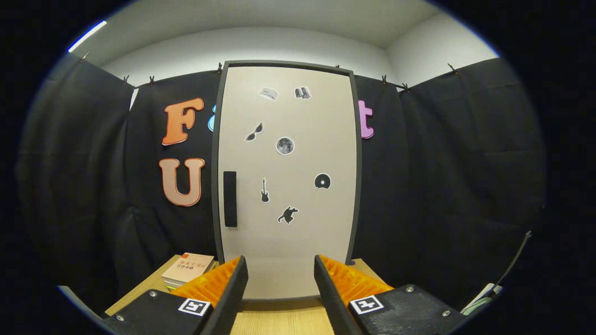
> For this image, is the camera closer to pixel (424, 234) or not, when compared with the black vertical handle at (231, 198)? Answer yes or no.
No.
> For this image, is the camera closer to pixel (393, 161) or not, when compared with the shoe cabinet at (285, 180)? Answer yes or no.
No.
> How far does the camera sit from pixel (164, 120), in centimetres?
69.7 centimetres.
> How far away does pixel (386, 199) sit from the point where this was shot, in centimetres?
88.7 centimetres.
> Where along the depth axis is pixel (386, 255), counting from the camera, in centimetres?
88.7 centimetres.
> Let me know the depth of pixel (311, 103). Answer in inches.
12.4 inches.
